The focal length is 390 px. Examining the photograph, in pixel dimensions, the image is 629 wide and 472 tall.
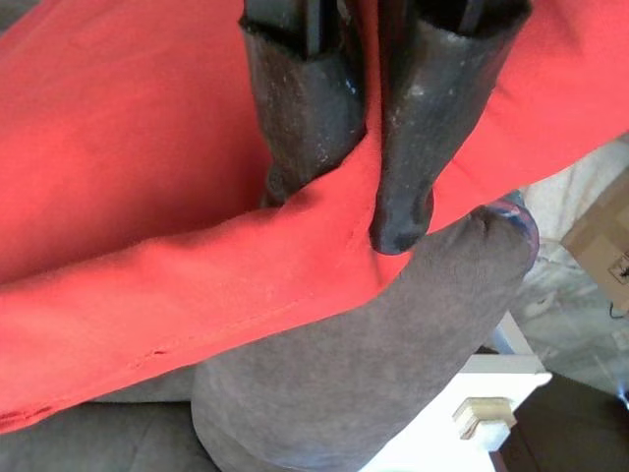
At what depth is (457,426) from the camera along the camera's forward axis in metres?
0.89

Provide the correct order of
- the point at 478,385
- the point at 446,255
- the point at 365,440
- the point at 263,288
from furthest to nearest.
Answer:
1. the point at 478,385
2. the point at 365,440
3. the point at 446,255
4. the point at 263,288

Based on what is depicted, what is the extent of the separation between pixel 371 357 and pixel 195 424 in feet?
1.36

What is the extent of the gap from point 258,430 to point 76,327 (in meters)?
0.45

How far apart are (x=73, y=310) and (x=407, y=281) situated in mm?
246

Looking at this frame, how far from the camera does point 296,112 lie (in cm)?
5.5

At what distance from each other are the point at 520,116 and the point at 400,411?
0.38 metres

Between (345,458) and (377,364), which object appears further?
(345,458)

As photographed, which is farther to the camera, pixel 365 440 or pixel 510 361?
pixel 510 361

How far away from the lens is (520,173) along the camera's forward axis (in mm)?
109

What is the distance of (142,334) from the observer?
0.08 meters

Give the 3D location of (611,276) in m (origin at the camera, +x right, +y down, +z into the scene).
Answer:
(0.691, 0.084, 0.897)

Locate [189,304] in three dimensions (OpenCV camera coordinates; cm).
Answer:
(-2.5, 1.2, 7.4)

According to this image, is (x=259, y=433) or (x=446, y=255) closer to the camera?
(x=446, y=255)

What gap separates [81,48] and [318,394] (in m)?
0.34

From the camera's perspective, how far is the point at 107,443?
583mm

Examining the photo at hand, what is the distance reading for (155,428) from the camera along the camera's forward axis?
2.002 ft

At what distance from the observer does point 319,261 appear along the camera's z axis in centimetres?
7.1

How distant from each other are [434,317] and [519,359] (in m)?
0.67

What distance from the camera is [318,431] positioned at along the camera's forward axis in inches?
16.90

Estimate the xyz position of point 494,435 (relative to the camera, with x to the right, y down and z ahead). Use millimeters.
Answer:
(391, 428, 844)

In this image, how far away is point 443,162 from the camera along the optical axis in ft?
0.20

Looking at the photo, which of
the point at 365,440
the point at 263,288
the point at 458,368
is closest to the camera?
the point at 263,288
